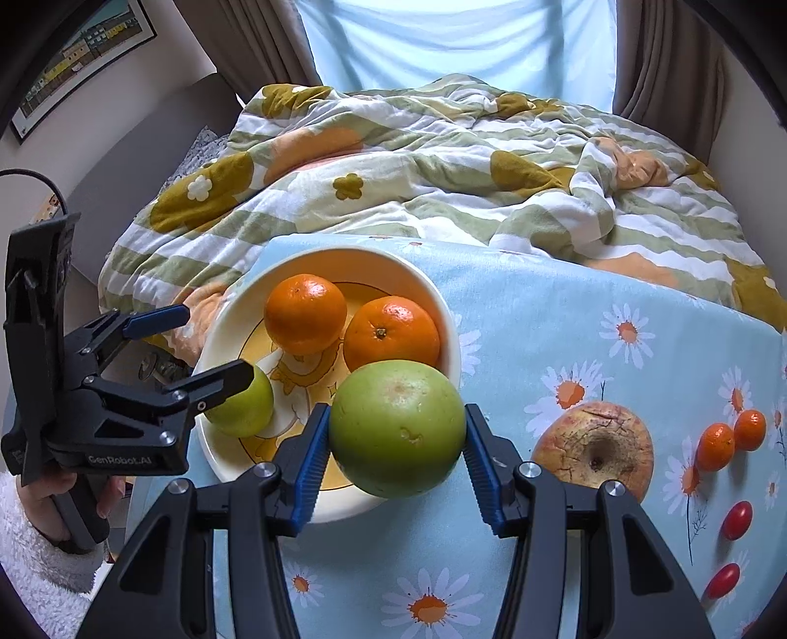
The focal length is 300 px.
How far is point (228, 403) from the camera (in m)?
0.170
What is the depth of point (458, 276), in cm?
23.8
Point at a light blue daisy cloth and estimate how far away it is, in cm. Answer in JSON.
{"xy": [553, 335], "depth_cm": 19.9}
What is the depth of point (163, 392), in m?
0.107
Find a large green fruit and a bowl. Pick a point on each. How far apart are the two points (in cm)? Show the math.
Large green fruit: pixel (397, 426), depth ≈ 8.8 cm
Bowl: pixel (364, 274), depth ≈ 23.0 cm
Difference across the image ≈ 7.9 cm
Depth difference = 23.0 - 8.8 = 14.2 cm
Distance = √(difference across the image² + depth difference²) = √(7.9² + 14.2²) = 16.2 cm
